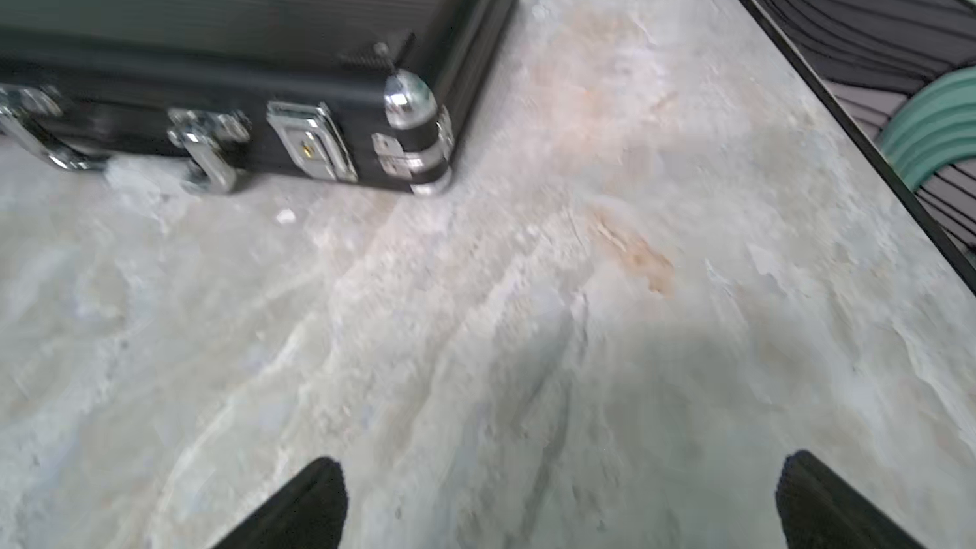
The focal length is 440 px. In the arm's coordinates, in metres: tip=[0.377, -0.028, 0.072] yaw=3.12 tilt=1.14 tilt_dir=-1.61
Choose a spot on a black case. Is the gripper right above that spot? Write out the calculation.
Black case: pixel (204, 10)
Where the gripper would land: (538, 525)
Offset right in the picture ~ -0.166 m
Offset up in the picture ~ 0.185 m
Picture right, in the arm's axes = (cos(yaw), sin(yaw)) = (cos(3.12), sin(3.12)) = (-1.000, 0.022)
Picture up, in the arm's axes = (-sin(yaw), cos(yaw)) = (-0.022, -1.000)
Move = offset right * picture right + offset up * picture up = -0.166 * (-1.000, 0.022) + 0.185 * (-0.022, -1.000) = (0.162, -0.189) m
Target = tip + move = (0.377, -0.028) + (0.162, -0.189) = (0.539, -0.217) m
Distance to move = sqrt(0.162**2 + (-0.189)**2) = 0.249 m
Lined up (within 0.02 m)? 0.249 >= 0.02, so no
